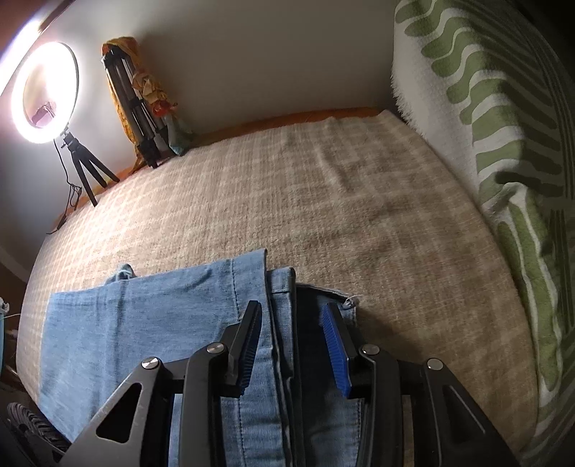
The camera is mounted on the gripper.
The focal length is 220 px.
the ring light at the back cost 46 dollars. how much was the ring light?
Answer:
46 dollars
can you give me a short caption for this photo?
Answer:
black gripper fingers reach over blue denim laid out on a beige woven surface.
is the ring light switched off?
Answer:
no, it's glowing bright white.
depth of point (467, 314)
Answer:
Approx. 0.157 meters.
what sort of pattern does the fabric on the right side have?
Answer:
it has green leaf-like shapes with stripes on a white background.
